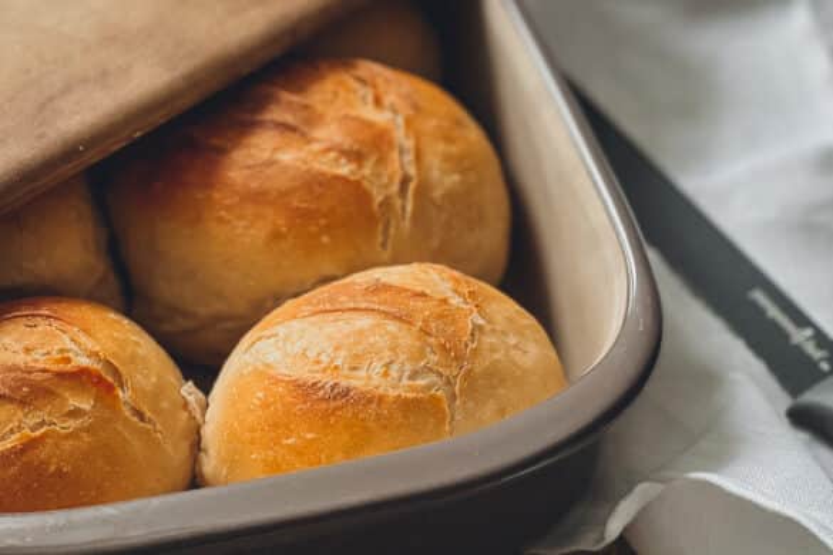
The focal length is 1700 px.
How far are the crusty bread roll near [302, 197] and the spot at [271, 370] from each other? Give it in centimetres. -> Estimated: 5.9 cm.
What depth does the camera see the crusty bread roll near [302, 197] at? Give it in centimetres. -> Roughly 42.6 cm from the viewpoint.
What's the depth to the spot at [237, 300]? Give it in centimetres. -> 42.9 cm.
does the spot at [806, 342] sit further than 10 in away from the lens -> yes
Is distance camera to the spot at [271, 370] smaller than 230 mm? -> no
